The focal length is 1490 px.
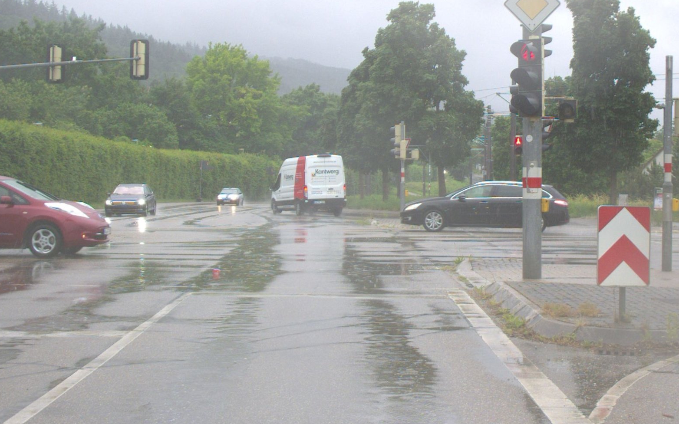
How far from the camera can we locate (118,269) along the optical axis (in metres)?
23.2

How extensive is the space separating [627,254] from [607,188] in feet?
2.10

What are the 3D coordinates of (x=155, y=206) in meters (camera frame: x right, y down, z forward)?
(-8.19, -0.25, 66.31)

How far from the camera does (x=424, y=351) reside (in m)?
14.0

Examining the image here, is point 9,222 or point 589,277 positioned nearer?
point 589,277

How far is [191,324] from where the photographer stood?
14638 millimetres

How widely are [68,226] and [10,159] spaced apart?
129 feet

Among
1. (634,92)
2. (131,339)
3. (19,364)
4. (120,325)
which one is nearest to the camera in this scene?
(19,364)

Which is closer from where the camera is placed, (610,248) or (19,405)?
(19,405)

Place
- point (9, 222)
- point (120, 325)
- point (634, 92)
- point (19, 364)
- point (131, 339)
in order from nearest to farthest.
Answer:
point (19, 364)
point (131, 339)
point (120, 325)
point (9, 222)
point (634, 92)

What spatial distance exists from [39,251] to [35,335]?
1366 centimetres

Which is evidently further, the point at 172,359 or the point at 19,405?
the point at 172,359

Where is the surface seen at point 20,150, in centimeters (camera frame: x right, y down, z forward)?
(-1423, -274, 6650)

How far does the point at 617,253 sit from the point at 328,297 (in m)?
4.86

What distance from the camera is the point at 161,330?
1464 cm

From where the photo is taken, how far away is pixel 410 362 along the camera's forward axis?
45.8 feet

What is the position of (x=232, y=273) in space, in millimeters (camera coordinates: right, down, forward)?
(-1638, 937, 22806)

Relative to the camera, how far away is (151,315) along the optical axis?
15.7m

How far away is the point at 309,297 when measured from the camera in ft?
59.4

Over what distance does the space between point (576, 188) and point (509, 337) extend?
1.53m

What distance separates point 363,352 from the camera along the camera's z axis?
13.0 m

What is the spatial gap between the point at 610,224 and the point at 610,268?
415 mm

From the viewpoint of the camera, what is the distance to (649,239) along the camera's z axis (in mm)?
13901
